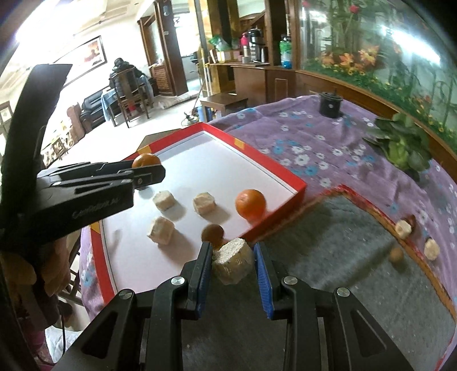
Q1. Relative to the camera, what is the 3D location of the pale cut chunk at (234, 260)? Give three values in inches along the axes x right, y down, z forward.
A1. (0.1, 1.4, 4.1)

